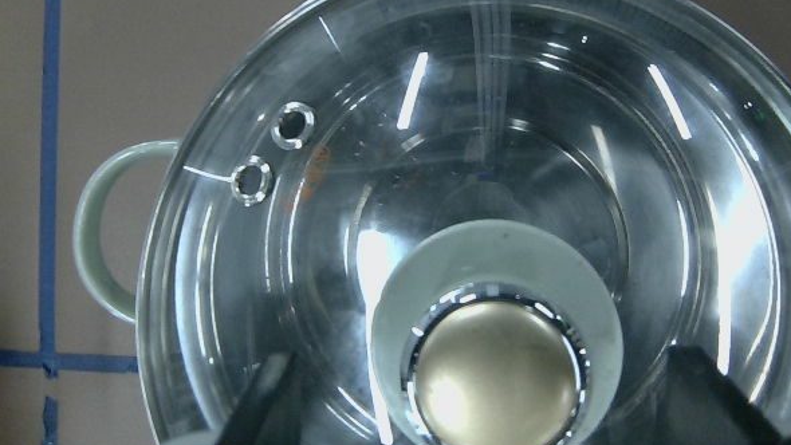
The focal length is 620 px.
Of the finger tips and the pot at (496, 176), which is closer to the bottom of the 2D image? The finger tips.
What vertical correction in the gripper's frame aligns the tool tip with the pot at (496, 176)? 2.7 cm up.
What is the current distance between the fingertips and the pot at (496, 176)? Roughly 13.4 cm.
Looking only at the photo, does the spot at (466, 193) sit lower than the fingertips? No.
